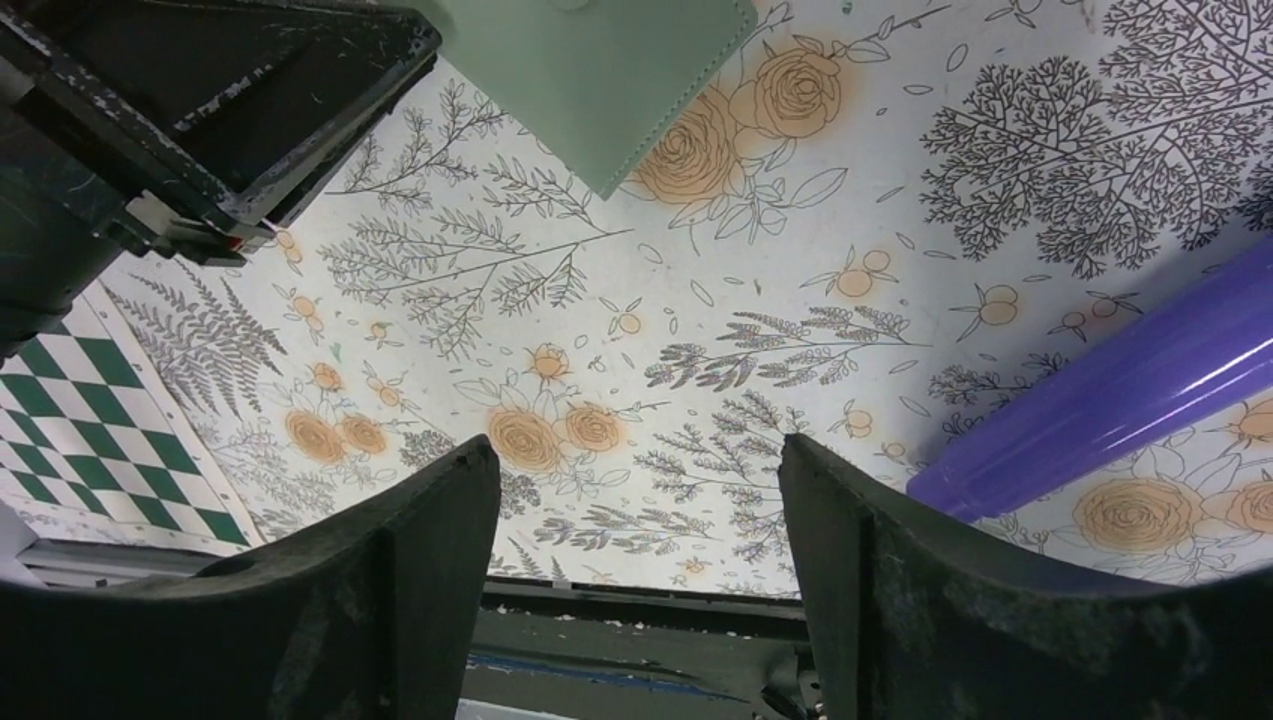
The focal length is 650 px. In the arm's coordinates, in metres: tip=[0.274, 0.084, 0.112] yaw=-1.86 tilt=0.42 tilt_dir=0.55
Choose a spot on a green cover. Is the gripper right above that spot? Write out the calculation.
Green cover: at (595, 68)
Spot straight below the gripper: (736, 255)
Gap right in the image ~ -0.046 m
Gap up in the image ~ 0.064 m
Image right, in the arm's axes = (cos(yaw), sin(yaw)) = (cos(-1.86), sin(-1.86)) = (-0.285, -0.958)
Image up, in the arm's axes = (-sin(yaw), cos(yaw)) = (0.958, -0.285)
Move = gap right * image right + gap up * image up = -0.046 * (-0.285, -0.958) + 0.064 * (0.958, -0.285) = (0.074, 0.026) m
Target = tip + move = (0.274, 0.084) + (0.074, 0.026) = (0.348, 0.110) m
Length of the move = sqrt(0.074**2 + 0.026**2) = 0.078 m
Lined up (within 0.02 m)? 0.078 >= 0.02, so no
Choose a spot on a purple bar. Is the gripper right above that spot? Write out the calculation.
Purple bar: at (1182, 366)
Spot straight below the gripper: (736, 255)
Gap right in the image ~ 0.132 m
Gap up in the image ~ -0.003 m
Image right, in the arm's axes = (cos(yaw), sin(yaw)) = (cos(-1.86), sin(-1.86)) = (-0.285, -0.958)
Image up, in the arm's axes = (-sin(yaw), cos(yaw)) = (0.958, -0.285)
Move = gap right * image right + gap up * image up = 0.132 * (-0.285, -0.958) + (-0.003) * (0.958, -0.285) = (-0.040, -0.126) m
Target = tip + move = (0.274, 0.084) + (-0.040, -0.126) = (0.234, -0.042) m
Length of the move = sqrt((-0.040)**2 + (-0.126)**2) = 0.132 m
Lined up (within 0.02 m)? 0.132 >= 0.02, so no
